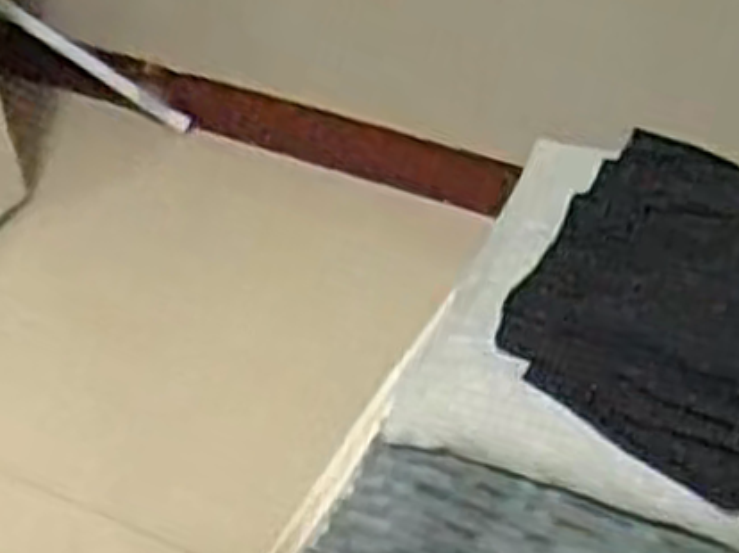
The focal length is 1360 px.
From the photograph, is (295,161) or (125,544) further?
(295,161)

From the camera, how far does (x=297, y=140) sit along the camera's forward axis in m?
2.06

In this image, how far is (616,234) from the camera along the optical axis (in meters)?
0.99

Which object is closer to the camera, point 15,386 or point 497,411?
point 497,411

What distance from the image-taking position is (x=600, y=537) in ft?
2.85

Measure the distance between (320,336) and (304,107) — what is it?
341mm

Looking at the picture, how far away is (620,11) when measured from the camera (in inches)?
65.64

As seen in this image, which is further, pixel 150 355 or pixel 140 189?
pixel 140 189

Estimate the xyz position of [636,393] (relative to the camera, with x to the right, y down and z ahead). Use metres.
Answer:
(0.175, 0.076, 0.883)

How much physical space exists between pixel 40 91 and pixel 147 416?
63.9 centimetres

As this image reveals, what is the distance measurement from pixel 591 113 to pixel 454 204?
272 millimetres

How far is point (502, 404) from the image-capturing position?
0.91m

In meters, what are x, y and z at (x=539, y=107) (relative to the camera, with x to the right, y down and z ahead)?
(0.226, -0.222, 1.811)

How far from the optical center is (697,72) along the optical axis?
1.66 metres

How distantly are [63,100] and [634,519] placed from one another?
151.5cm

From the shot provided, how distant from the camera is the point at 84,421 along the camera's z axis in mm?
1771

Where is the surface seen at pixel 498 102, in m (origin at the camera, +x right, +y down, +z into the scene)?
(0.175, -0.234, 1.855)

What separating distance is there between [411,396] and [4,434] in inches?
36.44

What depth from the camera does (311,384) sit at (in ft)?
6.07

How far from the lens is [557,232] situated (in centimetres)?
101.6

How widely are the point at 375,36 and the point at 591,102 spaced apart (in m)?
0.33

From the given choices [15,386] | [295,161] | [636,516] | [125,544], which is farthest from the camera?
[295,161]

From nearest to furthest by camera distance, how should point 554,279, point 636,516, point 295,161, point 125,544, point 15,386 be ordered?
point 636,516 → point 554,279 → point 125,544 → point 15,386 → point 295,161
